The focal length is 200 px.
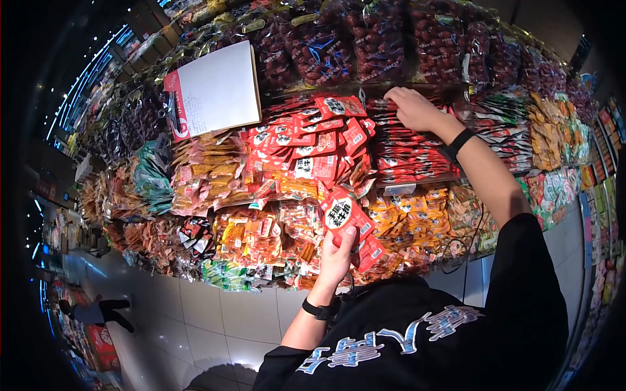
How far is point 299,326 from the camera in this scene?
0.351 meters

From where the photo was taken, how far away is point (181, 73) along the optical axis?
35.4 cm

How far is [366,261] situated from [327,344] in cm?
18.3

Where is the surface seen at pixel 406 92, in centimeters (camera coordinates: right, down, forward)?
(18.5, -23.4, 39.3)

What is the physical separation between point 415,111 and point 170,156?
2.270 ft

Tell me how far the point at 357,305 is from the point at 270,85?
550 millimetres

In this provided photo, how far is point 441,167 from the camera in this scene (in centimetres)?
47.5

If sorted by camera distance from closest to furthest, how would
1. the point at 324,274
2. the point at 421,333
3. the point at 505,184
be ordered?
the point at 421,333, the point at 505,184, the point at 324,274

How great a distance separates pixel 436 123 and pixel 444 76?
182 millimetres

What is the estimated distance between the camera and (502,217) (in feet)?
0.774

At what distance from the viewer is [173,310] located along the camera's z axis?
152.7cm

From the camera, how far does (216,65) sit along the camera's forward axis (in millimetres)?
362

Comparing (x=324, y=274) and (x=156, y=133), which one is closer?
(x=324, y=274)

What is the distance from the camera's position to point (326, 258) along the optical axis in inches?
13.95

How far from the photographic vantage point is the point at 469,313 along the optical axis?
0.611 feet

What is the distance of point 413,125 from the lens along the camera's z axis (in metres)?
0.384

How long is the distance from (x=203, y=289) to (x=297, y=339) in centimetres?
176.0

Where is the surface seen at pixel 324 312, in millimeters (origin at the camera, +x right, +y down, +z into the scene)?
(-3, 236, 352)

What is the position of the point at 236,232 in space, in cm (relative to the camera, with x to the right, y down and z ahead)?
(-32.6, 13.8, 67.3)

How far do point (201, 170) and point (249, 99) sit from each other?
0.224m

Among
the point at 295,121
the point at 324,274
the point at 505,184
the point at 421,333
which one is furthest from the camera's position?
the point at 295,121
